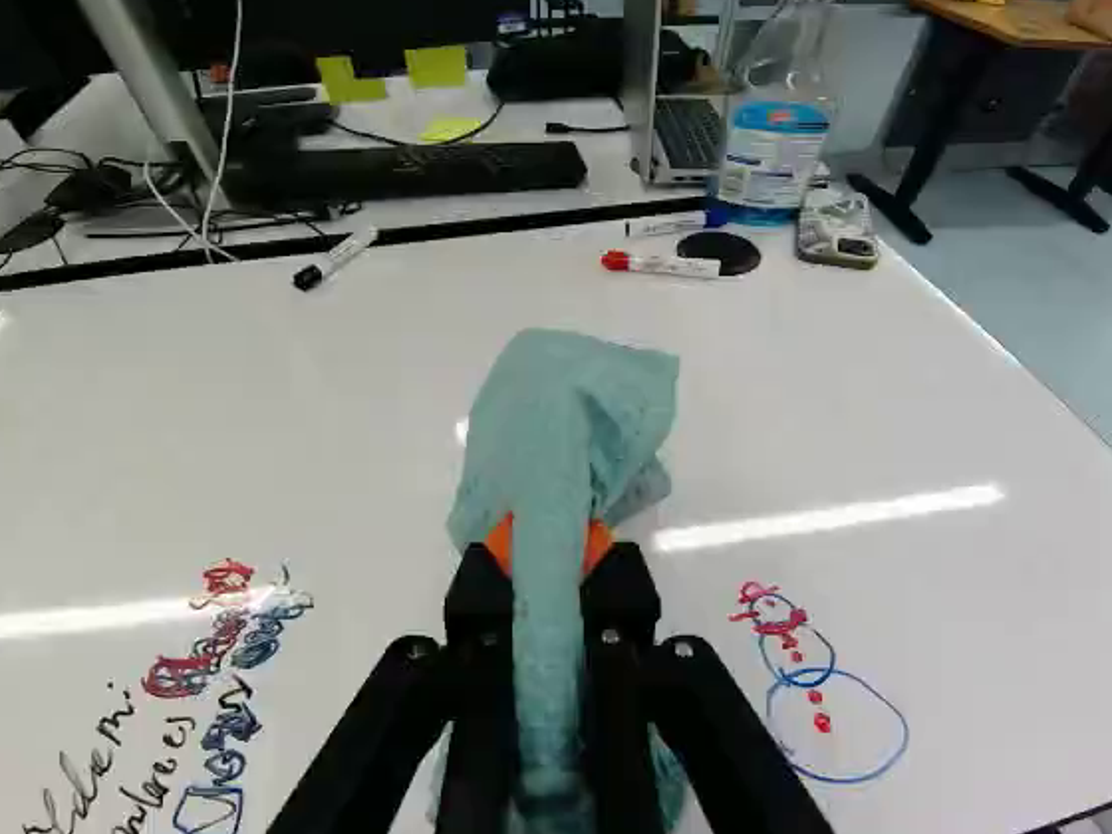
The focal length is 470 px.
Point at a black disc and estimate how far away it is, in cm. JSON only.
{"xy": [723, 251], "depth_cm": 51.7}
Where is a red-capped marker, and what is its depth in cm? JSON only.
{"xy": [668, 265], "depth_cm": 49.1}
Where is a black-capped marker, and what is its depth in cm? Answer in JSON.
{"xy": [334, 259], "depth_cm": 51.0}
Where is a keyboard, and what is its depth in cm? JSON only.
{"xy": [406, 169], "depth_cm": 59.6}
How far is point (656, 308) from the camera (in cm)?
46.3
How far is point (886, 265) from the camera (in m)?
0.500
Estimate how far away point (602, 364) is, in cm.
15.6
